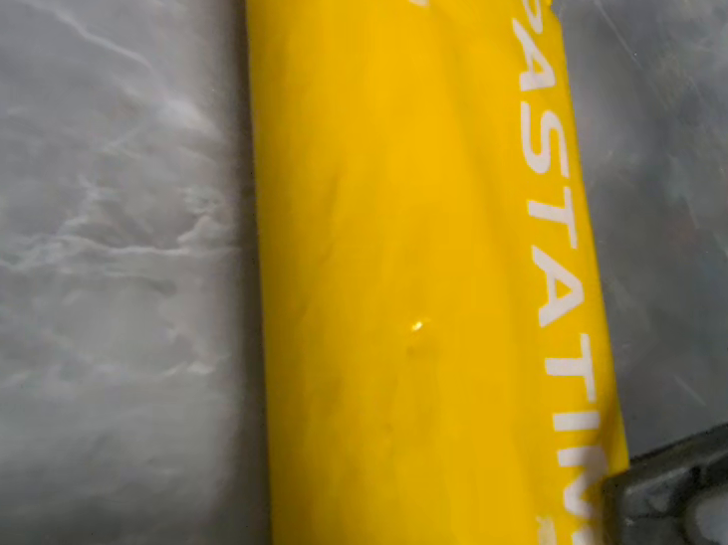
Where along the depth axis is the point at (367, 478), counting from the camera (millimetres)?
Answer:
Estimated at 94 millimetres.
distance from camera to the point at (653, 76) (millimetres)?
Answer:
Somewhere near 246 millimetres.
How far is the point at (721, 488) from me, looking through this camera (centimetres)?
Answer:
Estimated at 11 centimetres.
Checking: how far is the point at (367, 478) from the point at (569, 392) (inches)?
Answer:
It comes to 2 inches.
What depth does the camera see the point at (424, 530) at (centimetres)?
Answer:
That's 9 centimetres.
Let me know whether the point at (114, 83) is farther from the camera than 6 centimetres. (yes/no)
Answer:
Yes
